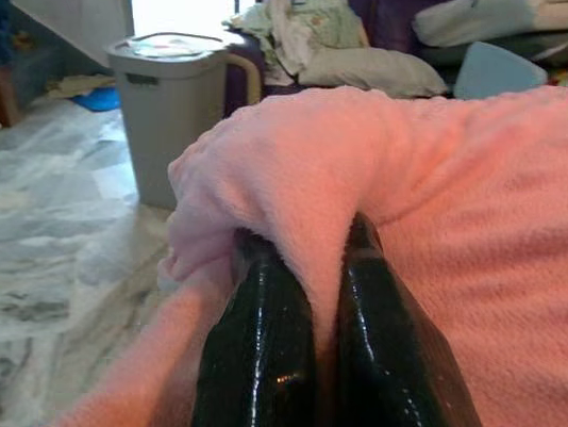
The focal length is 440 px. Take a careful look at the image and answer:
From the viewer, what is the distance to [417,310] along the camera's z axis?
2.59 inches

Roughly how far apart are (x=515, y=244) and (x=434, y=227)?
18 mm

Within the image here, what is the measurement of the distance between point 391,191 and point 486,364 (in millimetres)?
43

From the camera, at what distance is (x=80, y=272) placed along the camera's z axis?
1222 millimetres

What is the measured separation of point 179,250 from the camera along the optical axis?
0.386 ft

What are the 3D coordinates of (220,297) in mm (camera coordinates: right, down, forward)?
(-15, 19, 99)

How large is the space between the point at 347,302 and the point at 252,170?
0.107ft

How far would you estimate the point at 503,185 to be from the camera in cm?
10.9

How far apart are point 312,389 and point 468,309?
44 mm

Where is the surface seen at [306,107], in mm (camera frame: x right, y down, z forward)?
(5, -25, 100)

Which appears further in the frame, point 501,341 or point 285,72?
point 285,72

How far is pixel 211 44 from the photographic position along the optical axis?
54.00 inches

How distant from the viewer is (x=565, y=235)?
9.4 centimetres

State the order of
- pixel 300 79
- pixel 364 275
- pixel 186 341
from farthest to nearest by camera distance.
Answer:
pixel 300 79, pixel 186 341, pixel 364 275

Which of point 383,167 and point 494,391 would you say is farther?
point 383,167

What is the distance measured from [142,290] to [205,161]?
46.02 inches

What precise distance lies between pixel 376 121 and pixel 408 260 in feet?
0.110

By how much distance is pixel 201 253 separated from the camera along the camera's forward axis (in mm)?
110

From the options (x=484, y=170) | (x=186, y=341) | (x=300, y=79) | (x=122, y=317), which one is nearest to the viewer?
(x=186, y=341)

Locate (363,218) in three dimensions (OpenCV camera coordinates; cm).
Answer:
(1.6, 0.1, 8.5)

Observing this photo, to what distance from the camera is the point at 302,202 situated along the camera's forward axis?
0.075 m

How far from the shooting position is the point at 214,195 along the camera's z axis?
92 millimetres
